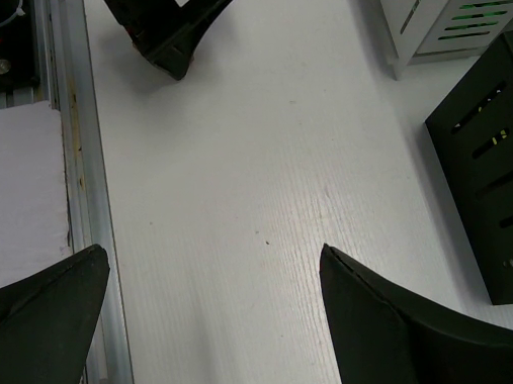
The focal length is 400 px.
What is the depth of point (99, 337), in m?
0.354
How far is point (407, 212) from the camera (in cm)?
37.8
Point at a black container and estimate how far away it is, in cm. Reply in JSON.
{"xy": [491, 128], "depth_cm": 30.9}
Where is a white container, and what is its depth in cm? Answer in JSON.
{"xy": [446, 8], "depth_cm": 32.6}
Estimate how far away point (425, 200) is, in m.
0.380
